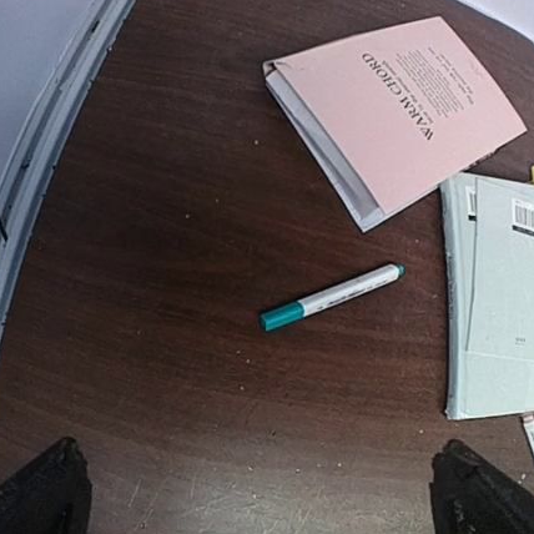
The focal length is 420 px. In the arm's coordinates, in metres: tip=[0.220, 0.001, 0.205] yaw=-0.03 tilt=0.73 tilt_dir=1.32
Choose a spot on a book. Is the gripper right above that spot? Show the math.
Book: pixel (402, 109)
Spot straight below the gripper: (205, 406)
Error right in the picture ≈ 0.151 m
Error up in the picture ≈ 0.233 m
Picture right, in the arm's axes = (cos(yaw), sin(yaw)) = (cos(-0.03), sin(-0.03)) = (1.000, -0.030)
Picture up, in the arm's axes = (-sin(yaw), cos(yaw)) = (0.030, 1.000)
Move = error right * picture right + error up * picture up = 0.151 * (1.000, -0.030) + 0.233 * (0.030, 1.000) = (0.158, 0.228) m
New position = tip + move = (0.220, 0.001) + (0.158, 0.228) = (0.378, 0.229) m
Distance to move = sqrt(0.158^2 + 0.228^2) = 0.277 m
Lined up (within 0.02 m)? 0.277 >= 0.02, so no
